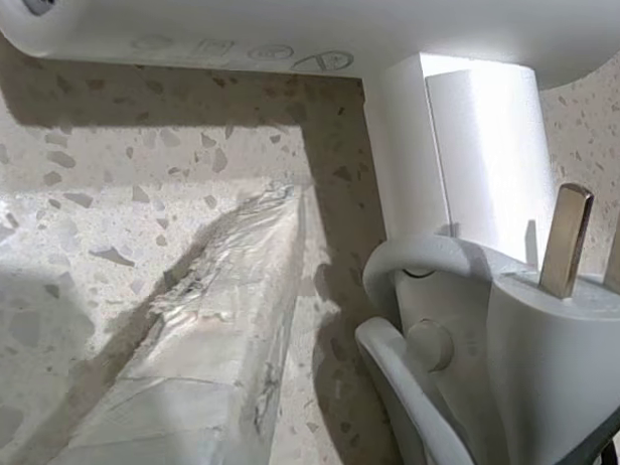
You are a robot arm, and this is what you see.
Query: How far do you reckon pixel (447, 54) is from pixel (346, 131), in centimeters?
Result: Approx. 6.9 centimeters.
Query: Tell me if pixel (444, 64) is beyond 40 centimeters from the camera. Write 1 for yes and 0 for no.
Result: 0
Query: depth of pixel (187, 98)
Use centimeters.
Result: Approx. 19.8 centimeters.
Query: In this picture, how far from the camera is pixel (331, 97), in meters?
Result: Approx. 0.232 meters.
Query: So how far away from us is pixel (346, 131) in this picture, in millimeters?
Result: Approx. 235 millimeters.
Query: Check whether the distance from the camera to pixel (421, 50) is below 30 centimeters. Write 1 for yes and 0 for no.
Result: 1
